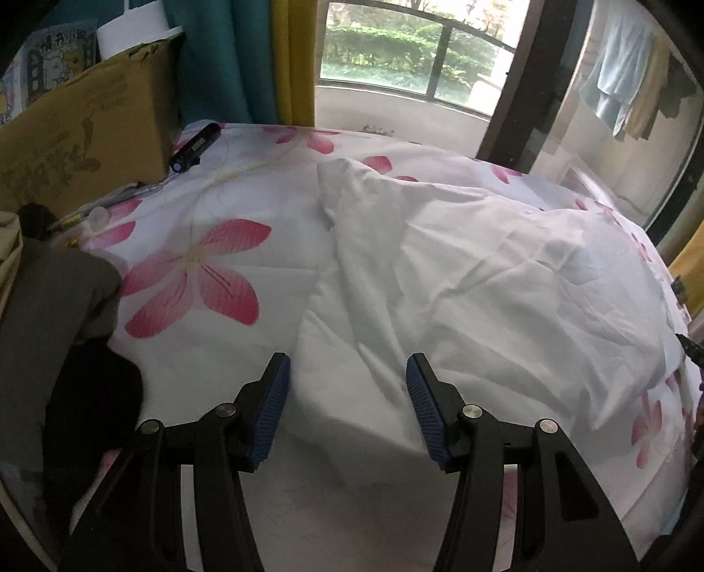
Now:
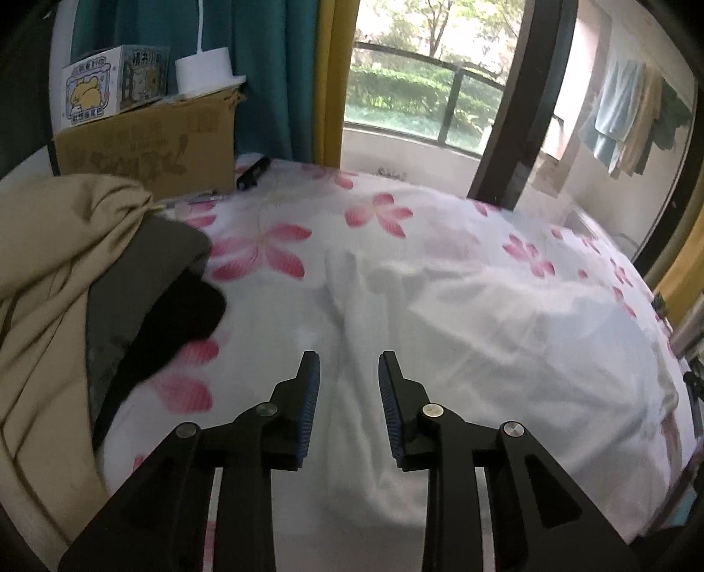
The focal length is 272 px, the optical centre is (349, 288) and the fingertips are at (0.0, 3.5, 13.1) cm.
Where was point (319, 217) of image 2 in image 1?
[284, 201]
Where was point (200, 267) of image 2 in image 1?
[106, 322]
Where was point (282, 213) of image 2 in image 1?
[229, 202]
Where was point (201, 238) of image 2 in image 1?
[107, 272]
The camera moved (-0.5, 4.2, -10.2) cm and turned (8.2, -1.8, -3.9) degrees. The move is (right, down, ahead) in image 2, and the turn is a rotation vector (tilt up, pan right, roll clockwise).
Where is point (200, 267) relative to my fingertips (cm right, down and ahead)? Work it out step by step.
Same point in image 1: (106, 322)
Lens distortion: too large to triangulate
Depth by eye ≈ 20.7 cm
Right of the camera ≈ -12.8 cm
Down from the camera ≈ -1.8 cm
From the fingertips = (right, down, depth) − fingertips = (-12.8, -1.8, 20.7) − (0.0, 3.5, 13.1) = (-12.8, -5.3, 7.6) cm
Is that point where the fingertips would close? no
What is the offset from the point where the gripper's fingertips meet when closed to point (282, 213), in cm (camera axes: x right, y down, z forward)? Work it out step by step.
Same point in image 1: (229, 202)
Lens distortion: too large to triangulate
Depth by eye ≈ 29.7 cm
Right of the camera ≈ -7.7 cm
Down from the camera ≈ -8.6 cm
From the fingertips = (right, down, depth) − fingertips = (-7.7, -8.6, 29.7) − (0.0, 3.5, 13.1) = (-7.7, -12.1, 16.6) cm
Is that point where the fingertips would close? no
